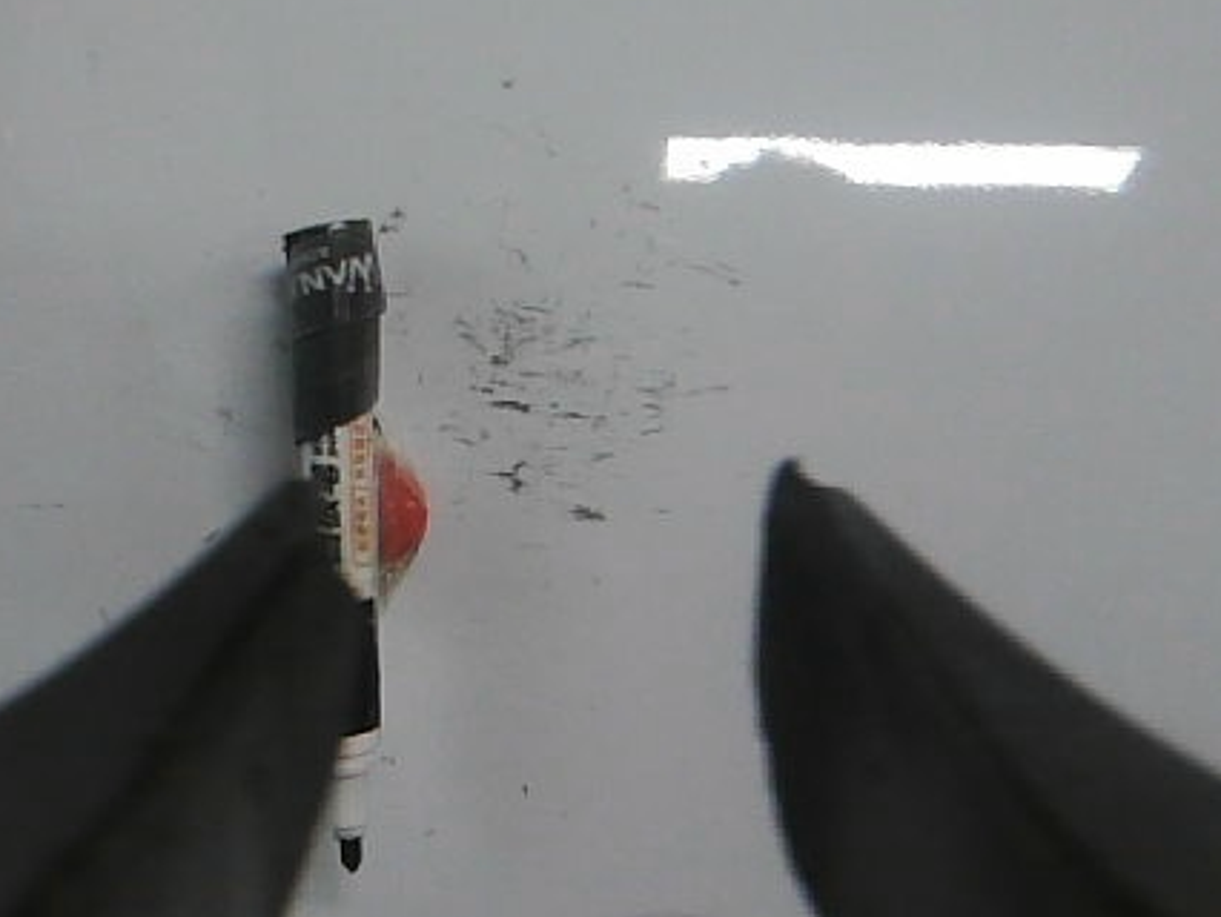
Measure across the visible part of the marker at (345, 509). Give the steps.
Physical size: about 14.7 cm
Endpoints: (331, 225), (363, 851)
Size in the image = sqrt((363 - 331)^2 + (851 - 225)^2) = 627 px
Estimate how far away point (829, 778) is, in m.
0.102
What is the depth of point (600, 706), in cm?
32.7
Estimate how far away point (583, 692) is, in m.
0.327
